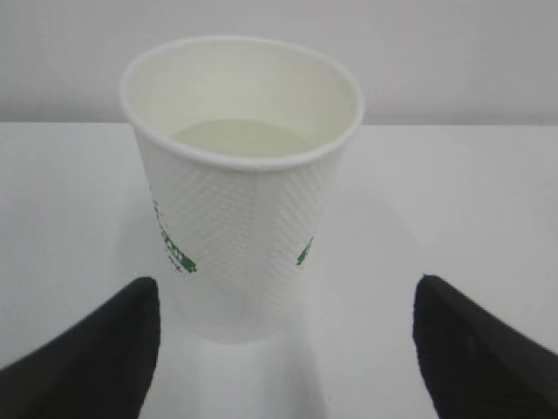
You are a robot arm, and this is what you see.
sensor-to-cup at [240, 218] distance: 0.121 meters
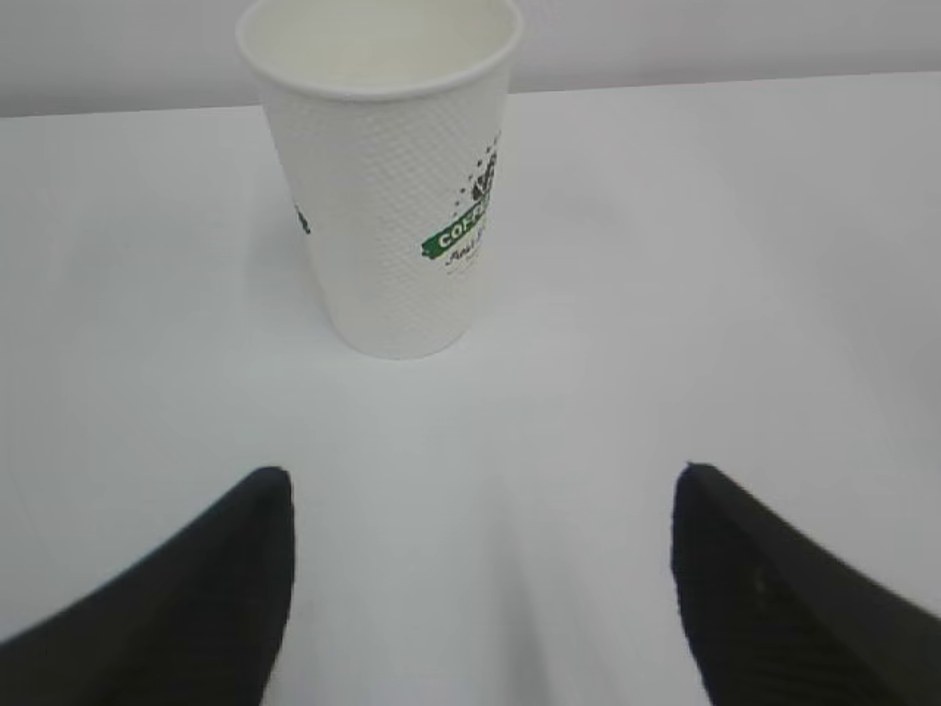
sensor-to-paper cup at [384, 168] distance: 0.207 meters
